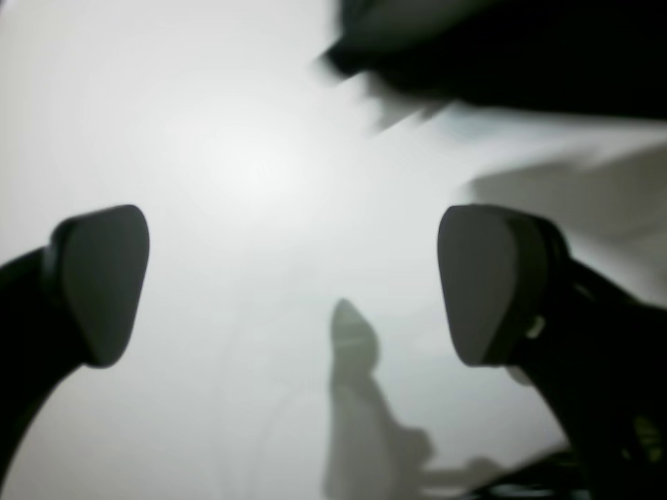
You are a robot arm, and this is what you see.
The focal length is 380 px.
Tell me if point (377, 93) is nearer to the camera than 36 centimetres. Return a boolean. True
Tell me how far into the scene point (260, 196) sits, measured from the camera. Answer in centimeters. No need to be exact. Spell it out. Twenty-seven centimetres
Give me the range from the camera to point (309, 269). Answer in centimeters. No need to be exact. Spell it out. Twenty-four centimetres
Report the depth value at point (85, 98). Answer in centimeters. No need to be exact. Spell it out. Forty-one centimetres
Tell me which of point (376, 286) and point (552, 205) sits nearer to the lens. Point (552, 205)
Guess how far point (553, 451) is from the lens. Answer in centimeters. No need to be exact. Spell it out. Seventeen centimetres
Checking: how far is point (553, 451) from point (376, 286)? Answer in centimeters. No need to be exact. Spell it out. Eleven centimetres
